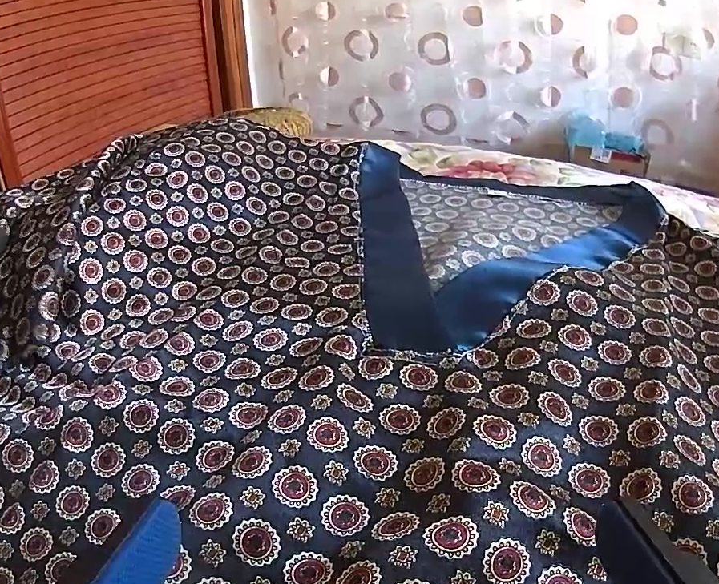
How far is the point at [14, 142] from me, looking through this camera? 709 millimetres.
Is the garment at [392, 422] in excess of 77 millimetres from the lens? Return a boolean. True
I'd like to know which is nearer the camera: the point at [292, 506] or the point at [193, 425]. The point at [292, 506].
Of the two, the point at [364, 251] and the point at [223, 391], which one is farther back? The point at [364, 251].
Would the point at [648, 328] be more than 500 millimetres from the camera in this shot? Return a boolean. False
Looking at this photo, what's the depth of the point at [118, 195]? 294 millimetres.
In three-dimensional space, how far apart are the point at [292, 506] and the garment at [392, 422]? 48 millimetres.
